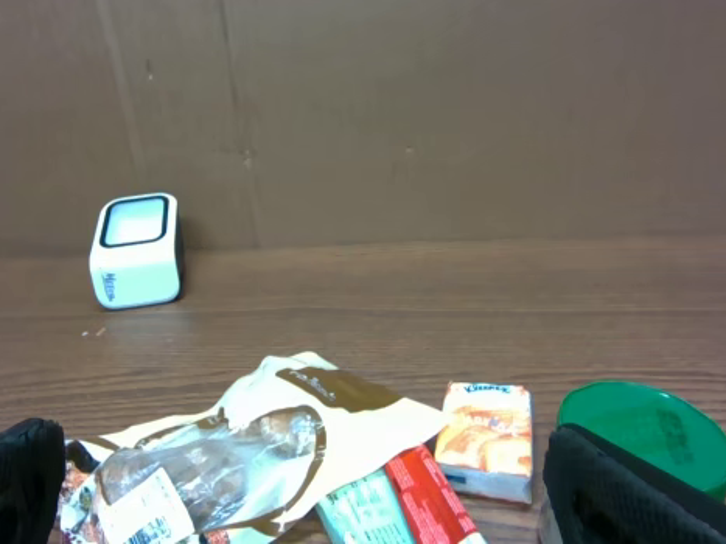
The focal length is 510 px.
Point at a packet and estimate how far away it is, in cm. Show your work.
Location: (485, 437)
Edge pixels: (437, 439), (532, 444)
Span in pixels = √((532 - 437)² + (444 - 439)²) = 95 px
Actual span ≈ 5.3 cm
Distance = focal length × actual span / span in pixels = 510 × 5.3 / 95 = 28.5 cm
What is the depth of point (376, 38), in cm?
53.2
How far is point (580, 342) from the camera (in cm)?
40.8
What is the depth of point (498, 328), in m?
0.438
